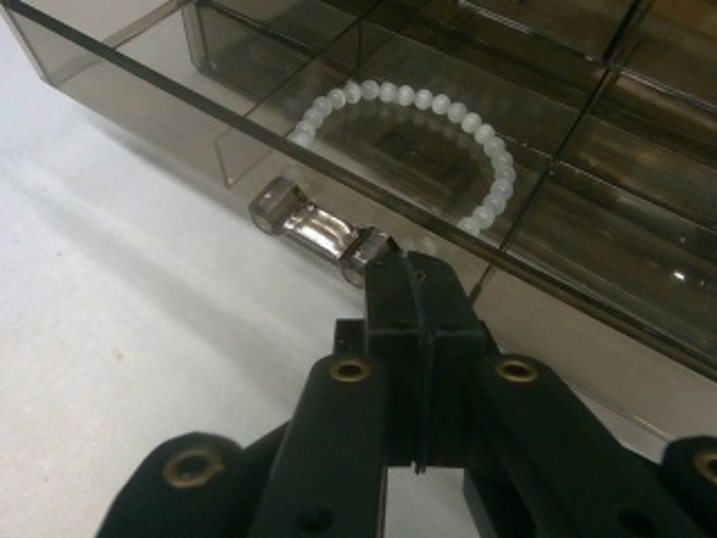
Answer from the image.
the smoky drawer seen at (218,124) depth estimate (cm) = 9.8
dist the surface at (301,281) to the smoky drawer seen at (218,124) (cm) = 7.0
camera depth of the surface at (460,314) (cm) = 7.8
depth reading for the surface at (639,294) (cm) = 15.8
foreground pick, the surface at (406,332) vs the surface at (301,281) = surface at (406,332)
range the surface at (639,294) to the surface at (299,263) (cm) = 11.1
